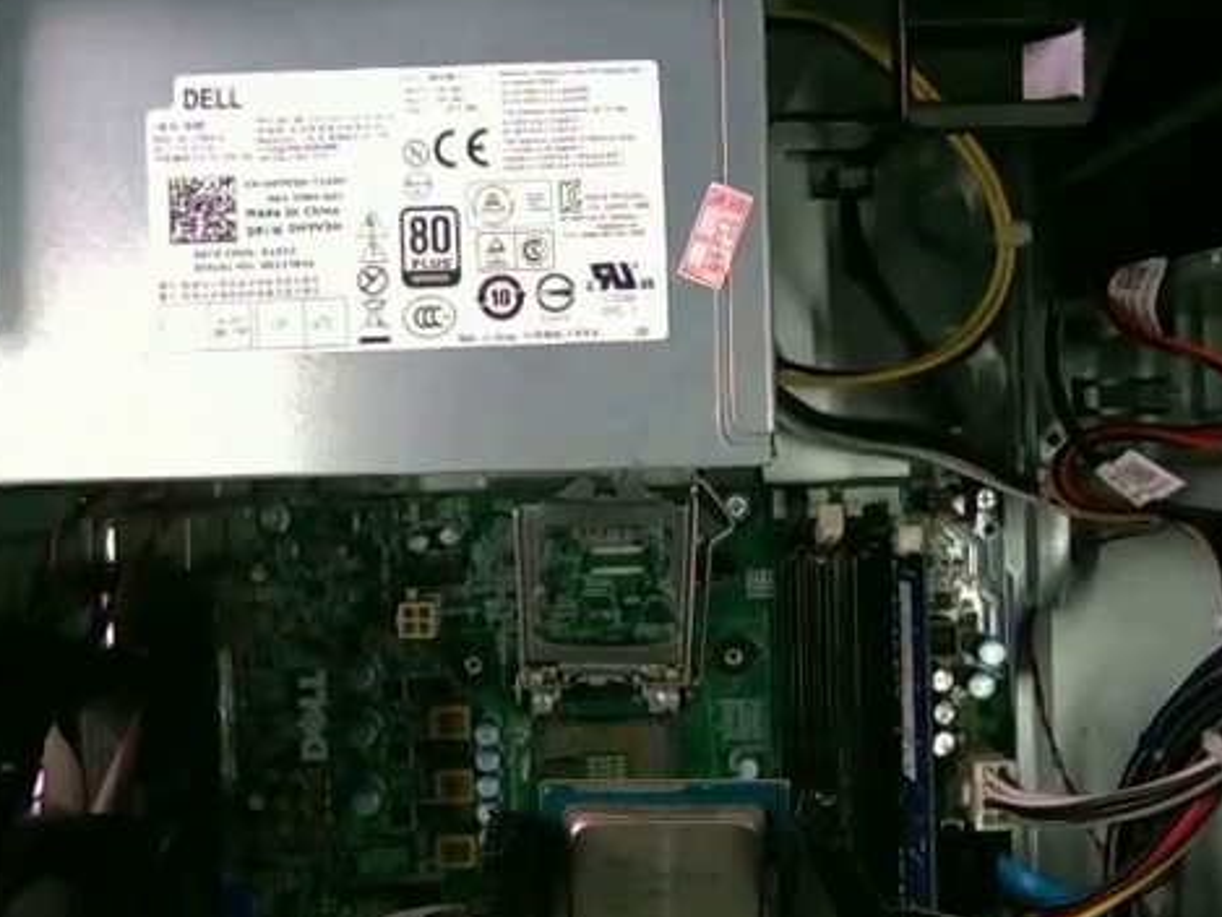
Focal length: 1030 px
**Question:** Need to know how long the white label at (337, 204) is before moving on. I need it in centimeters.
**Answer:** ~7.7 centimeters.

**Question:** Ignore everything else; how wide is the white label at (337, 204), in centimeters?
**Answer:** ~4.2 centimeters.

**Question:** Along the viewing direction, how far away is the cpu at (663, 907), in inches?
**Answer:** ~5.9 inches.

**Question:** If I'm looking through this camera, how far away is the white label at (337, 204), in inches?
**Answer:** ~6.1 inches.

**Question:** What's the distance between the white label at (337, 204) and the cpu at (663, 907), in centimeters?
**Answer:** ~11.5 centimeters.

